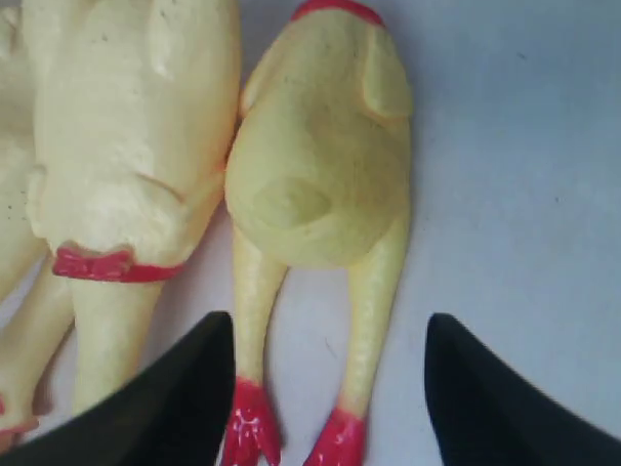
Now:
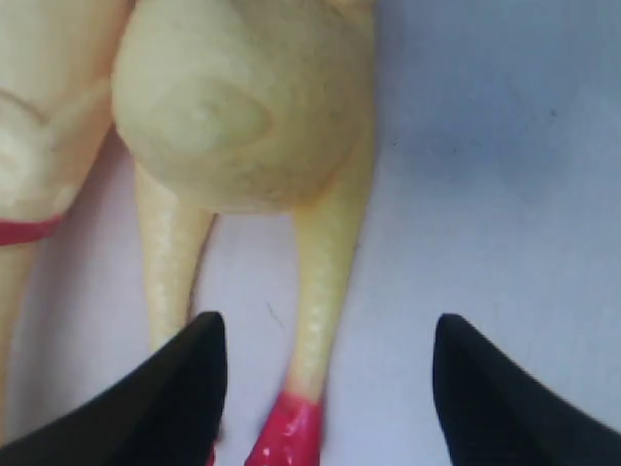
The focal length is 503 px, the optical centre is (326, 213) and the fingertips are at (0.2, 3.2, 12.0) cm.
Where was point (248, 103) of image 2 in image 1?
[316, 194]
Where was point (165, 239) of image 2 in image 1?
[251, 283]
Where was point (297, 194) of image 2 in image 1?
[349, 254]
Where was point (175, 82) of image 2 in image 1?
[270, 177]
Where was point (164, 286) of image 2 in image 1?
[249, 319]
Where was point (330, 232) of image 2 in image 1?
[373, 284]
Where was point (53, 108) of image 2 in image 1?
[188, 193]
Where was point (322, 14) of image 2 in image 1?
[368, 129]
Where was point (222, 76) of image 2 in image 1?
[300, 175]
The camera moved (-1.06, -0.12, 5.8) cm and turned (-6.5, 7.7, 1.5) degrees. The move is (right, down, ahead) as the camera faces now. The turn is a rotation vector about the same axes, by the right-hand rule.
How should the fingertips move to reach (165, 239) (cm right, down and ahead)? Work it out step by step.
Match in image 1: (251, 283)
Lens distortion: small
With the camera's turn undone = (251, 283) rotated by (6.5, -7.7, -1.5) degrees = (182, 229)
Shift in x = 182 − 165 = 17 px
Pixels from centre = 182 − 326 = -144 px
Depth = (focal length × move right − pixels from centre × move ahead) / shift = (503 × (-1.06) − (-144) × 5.8) / 17 = (-533.18 − (-835.2)) / 17 = 302.02 / 17 = 17.8 cm
Right of the camera = (x − centre x) × depth / focal length = (165 − 326) × 17.8 / 503 = -5.7 cm
Down from the camera = (y − centre y) × depth / focal length = (239 − 213) × 17.8 / 503 = 0.9 cm
From the fingertips = (right, down, depth) − fingertips = (-5.7, 0.9, 17.8) − (0.2, 3.2, 12.0) = (-5.9, -2.3, 5.8) cm
Between the fingers? no
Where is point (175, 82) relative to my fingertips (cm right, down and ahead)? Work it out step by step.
Match in image 1: (270, 177)
Lens distortion: small
With the camera's turn undone = (270, 177) rotated by (6.5, -7.7, -1.5) degrees = (197, 120)
Shift in y = 120 − 82 = 38 px
Pixels from centre = 120 − 213 = -93 px
Depth = (focal length × move down − pixels from centre × move ahead) / shift = (503 × (-0.12) − (-93) × 5.8) / 38 = (-60.36 − (-539.4)) / 38 = 479.04 / 38 = 12.6 cm
Right of the camera = (x − centre x) × depth / focal length = (175 − 326) × 12.6 / 503 = -3.8 cm
Down from the camera = (y − centre y) × depth / focal length = (82 − 213) × 12.6 / 503 = -3.3 cm
From the fingertips = (right, down, depth) − fingertips = (-3.8, -3.3, 12.6) − (0.2, 3.2, 12.0) = (-4.0, -6.5, 0.6) cm
Between the fingers? no
